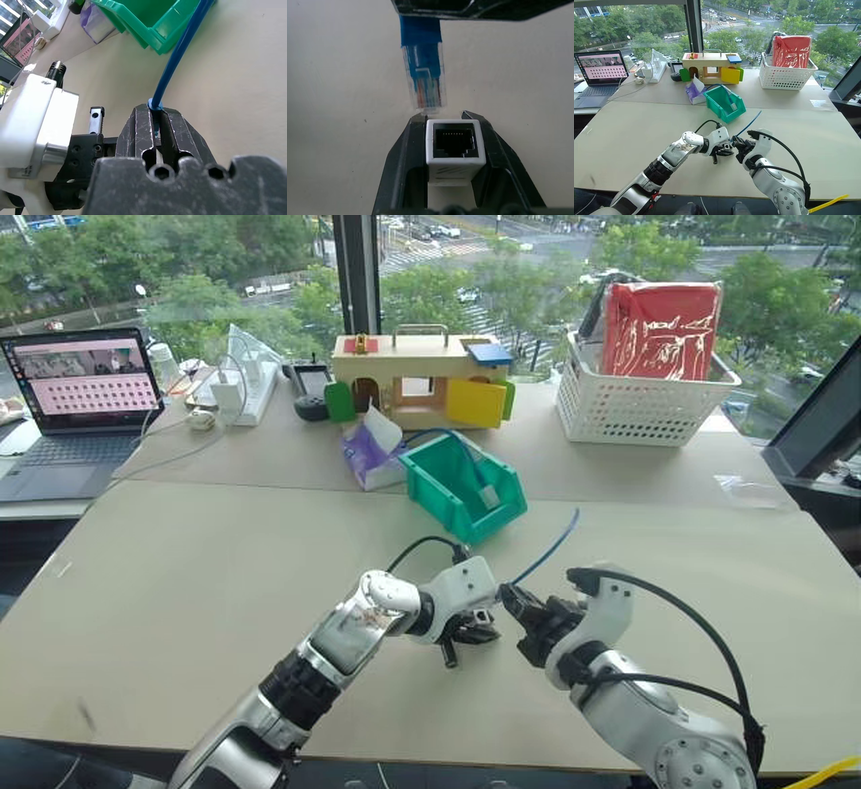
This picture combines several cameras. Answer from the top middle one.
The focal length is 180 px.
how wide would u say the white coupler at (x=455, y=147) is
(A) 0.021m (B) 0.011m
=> A
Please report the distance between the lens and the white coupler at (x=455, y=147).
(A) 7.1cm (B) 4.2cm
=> A
